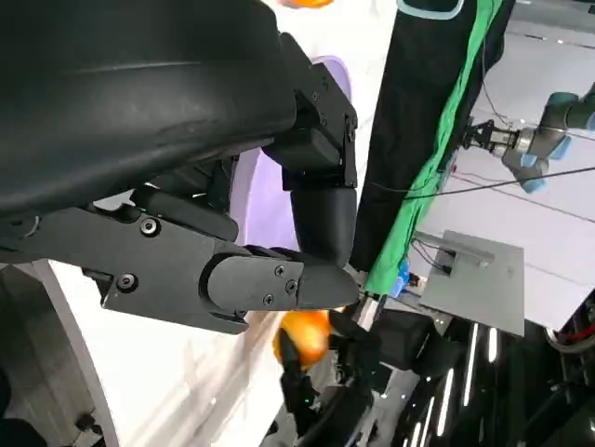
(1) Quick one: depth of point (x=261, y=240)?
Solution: Around 33.9 cm.
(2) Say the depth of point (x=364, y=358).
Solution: Around 40.6 cm.
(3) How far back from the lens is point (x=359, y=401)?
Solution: Around 36.9 cm.
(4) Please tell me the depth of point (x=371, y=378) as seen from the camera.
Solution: Around 39.1 cm.
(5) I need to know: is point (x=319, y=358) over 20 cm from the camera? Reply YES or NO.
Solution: YES.
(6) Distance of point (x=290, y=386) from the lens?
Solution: Around 40.4 cm.
